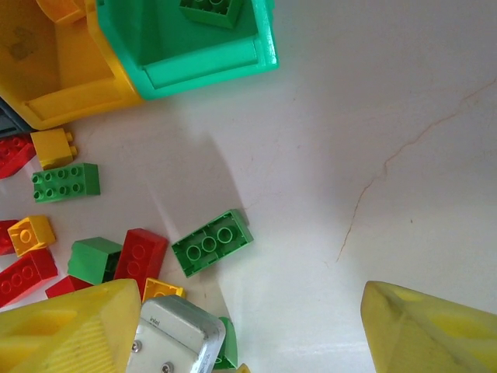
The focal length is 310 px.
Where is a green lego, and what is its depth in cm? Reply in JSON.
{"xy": [227, 233], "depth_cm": 25.5}
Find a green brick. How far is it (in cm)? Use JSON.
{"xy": [95, 256], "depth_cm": 27.2}
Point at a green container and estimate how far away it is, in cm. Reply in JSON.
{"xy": [225, 54], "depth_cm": 23.4}
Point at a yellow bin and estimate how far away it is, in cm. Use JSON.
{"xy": [63, 75], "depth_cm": 31.8}
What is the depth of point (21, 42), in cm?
28.3
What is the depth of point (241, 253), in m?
0.270
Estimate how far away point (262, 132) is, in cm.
26.8
